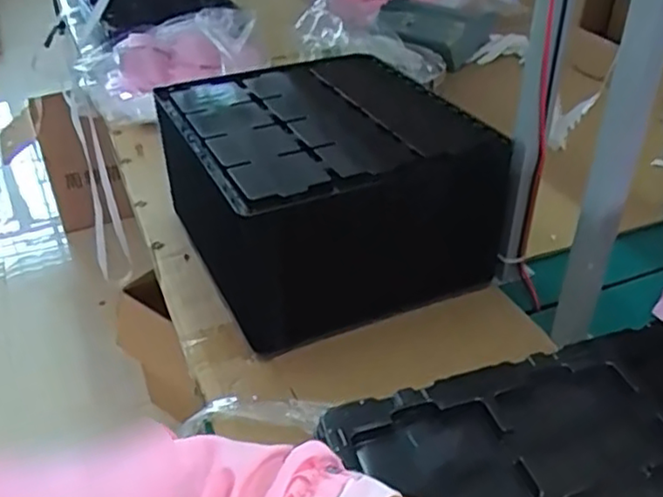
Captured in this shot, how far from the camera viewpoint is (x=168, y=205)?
40.35 inches

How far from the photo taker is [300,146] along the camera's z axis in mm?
793

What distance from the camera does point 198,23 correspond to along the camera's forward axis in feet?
4.843

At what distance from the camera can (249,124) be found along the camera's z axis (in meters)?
0.843

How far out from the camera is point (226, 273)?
739 millimetres

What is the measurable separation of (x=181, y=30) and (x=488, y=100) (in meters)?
0.713

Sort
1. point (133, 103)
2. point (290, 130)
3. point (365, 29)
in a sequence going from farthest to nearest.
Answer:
point (365, 29)
point (133, 103)
point (290, 130)

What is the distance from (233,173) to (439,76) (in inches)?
32.03

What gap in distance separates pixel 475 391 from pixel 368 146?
39.3 cm

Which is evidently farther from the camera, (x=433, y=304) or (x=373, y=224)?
(x=433, y=304)

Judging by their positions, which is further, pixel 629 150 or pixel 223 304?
pixel 223 304

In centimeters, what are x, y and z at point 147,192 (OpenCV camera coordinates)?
(-29.2, -8.9, 106.9)

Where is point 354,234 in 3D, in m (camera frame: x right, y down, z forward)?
(0.026, -0.016, 0.743)

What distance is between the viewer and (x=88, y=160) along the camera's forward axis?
1923mm

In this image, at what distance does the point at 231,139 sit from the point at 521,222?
1.257 feet

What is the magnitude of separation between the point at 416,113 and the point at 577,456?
0.546 m

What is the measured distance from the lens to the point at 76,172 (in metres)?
2.075

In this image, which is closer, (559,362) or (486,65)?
(559,362)

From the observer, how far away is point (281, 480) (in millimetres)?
248

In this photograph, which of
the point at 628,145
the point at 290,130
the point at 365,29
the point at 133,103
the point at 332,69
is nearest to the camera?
the point at 628,145

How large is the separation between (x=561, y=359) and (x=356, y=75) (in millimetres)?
625

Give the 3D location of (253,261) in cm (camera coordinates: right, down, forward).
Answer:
(-8.4, 1.4, 72.2)

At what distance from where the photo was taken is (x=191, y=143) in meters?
0.823
